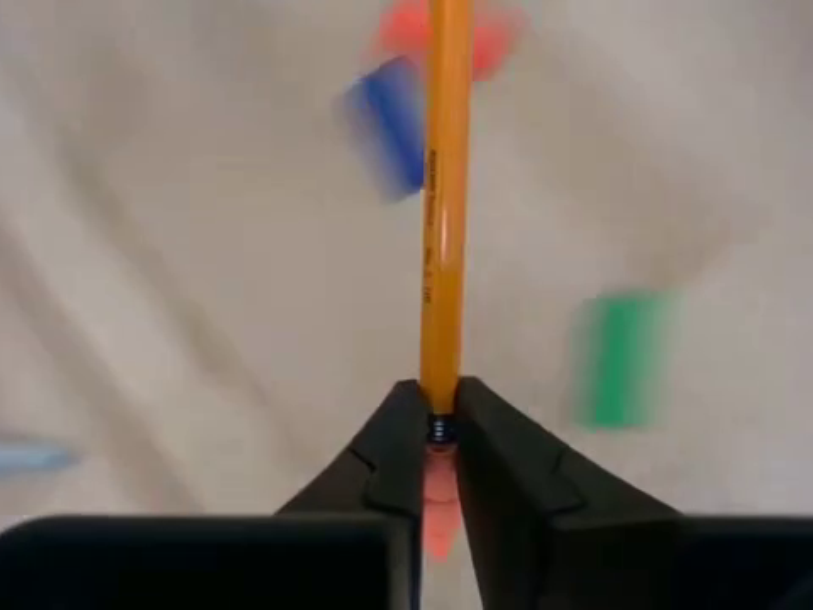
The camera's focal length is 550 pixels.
The green eraser @ 622,331 has a width of 3 centimetres.
Along the camera's viewing axis, the green eraser @ 622,331 is 21 centimetres out.
End to end, the green eraser @ 622,331 spans about 5 centimetres.
The distance from the camera to the blue eraser @ 385,95 is 23 centimetres.
